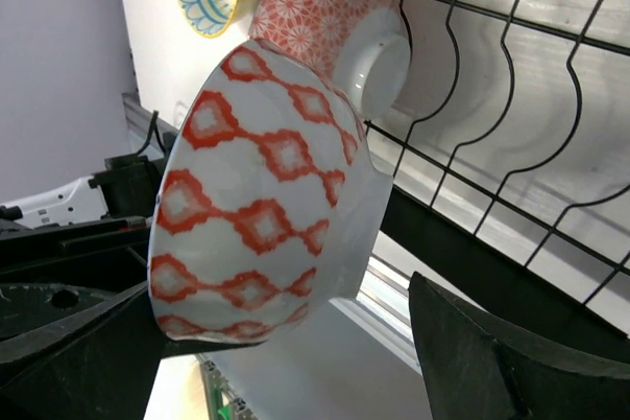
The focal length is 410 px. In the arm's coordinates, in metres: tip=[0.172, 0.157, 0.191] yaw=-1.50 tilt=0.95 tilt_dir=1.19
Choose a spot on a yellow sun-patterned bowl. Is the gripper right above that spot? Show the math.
Yellow sun-patterned bowl: at (211, 6)
Where the gripper would land: (525, 173)
Gap right in the picture ≈ -0.320 m
Gap up in the picture ≈ 0.085 m
Picture right, in the arm's axes = (cos(yaw), sin(yaw)) = (cos(-1.50), sin(-1.50)) = (0.071, -0.997)
Picture up, in the arm's axes = (-sin(yaw), cos(yaw)) = (0.997, 0.071)
Move = gap right × picture right + gap up × picture up = -0.320 × (0.071, -0.997) + 0.085 × (0.997, 0.071) = (0.062, 0.325) m
Target = tip + move = (0.172, 0.157) + (0.062, 0.325) = (0.234, 0.482) m
Length of the move = √(0.062² + 0.325²) = 0.331 m
Lined up (within 0.02 m)? 0.331 ≥ 0.02, so no
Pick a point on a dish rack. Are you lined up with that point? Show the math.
Dish rack: at (503, 142)
Where the gripper would land: (525, 173)
Gap right in the picture ≈ -0.016 m
Gap up in the picture ≈ 0.015 m
Picture right, in the arm's axes = (cos(yaw), sin(yaw)) = (cos(-1.50), sin(-1.50)) = (0.071, -0.997)
Picture up, in the arm's axes = (-sin(yaw), cos(yaw)) = (0.997, 0.071)
Move = gap right × picture right + gap up × picture up = -0.016 × (0.071, -0.997) + 0.015 × (0.997, 0.071) = (0.014, 0.017) m
Target = tip + move = (0.172, 0.157) + (0.014, 0.017) = (0.186, 0.174) m
Length of the move = √(0.014² + 0.017²) = 0.022 m
Lined up (within 0.02 m)? 0.022 ≥ 0.02, so no
